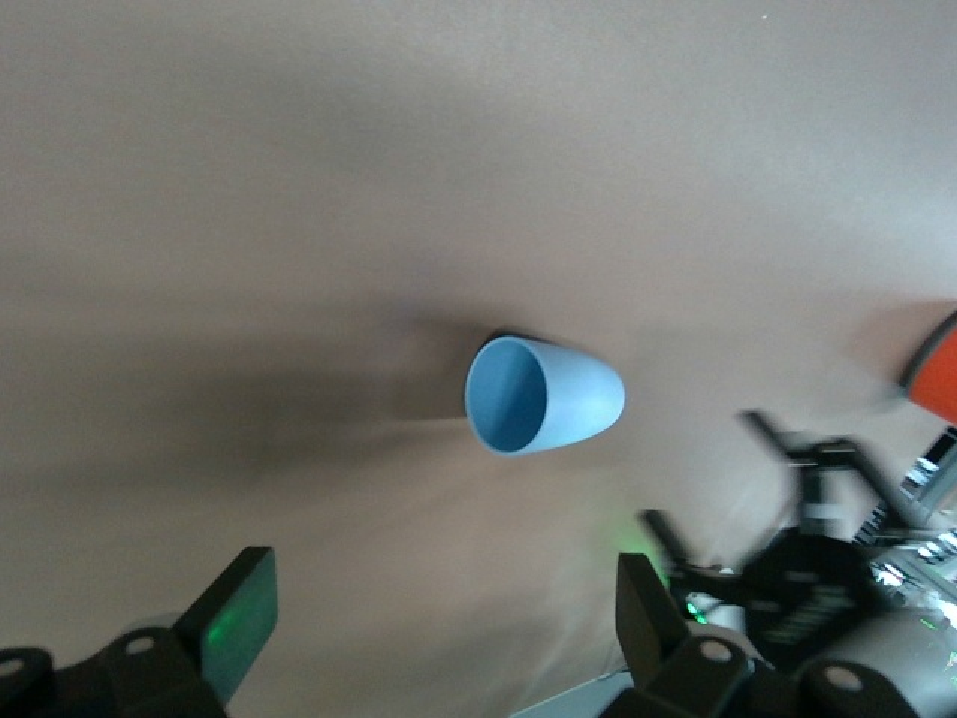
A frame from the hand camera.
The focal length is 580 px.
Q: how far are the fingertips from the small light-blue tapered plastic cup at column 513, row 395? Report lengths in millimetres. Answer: 250 millimetres
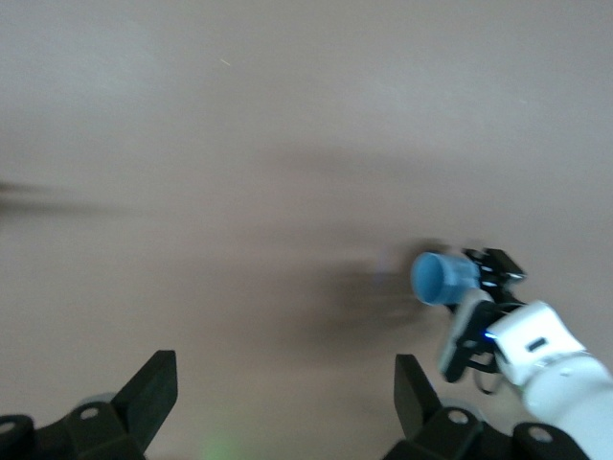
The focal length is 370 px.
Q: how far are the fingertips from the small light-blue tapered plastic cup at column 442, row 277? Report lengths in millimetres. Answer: 402 millimetres
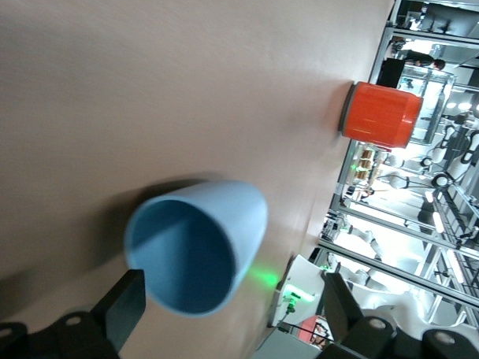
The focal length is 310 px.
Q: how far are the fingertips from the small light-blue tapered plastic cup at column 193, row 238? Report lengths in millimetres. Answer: 90 millimetres
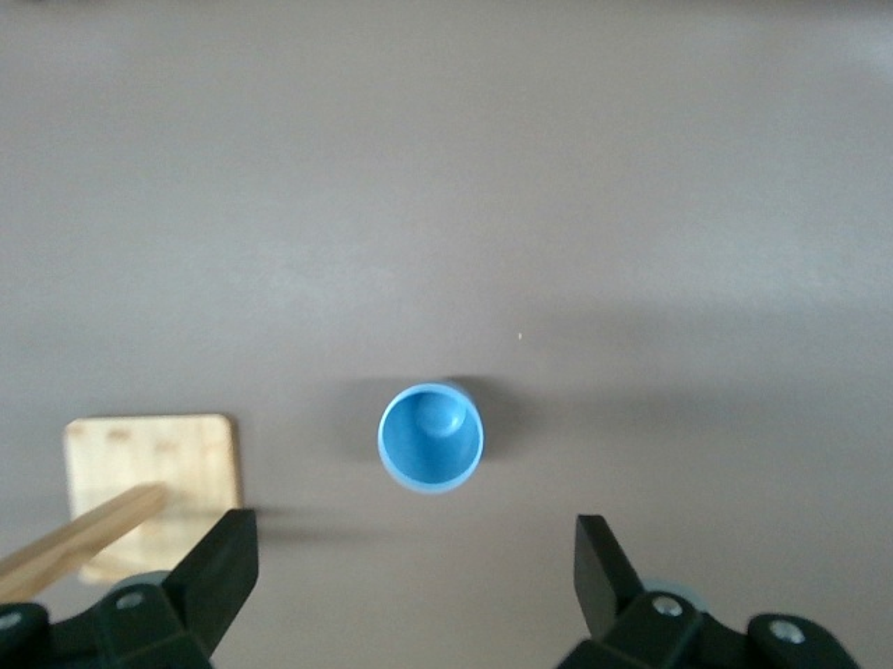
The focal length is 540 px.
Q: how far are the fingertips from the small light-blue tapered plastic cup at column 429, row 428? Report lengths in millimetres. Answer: 337 millimetres
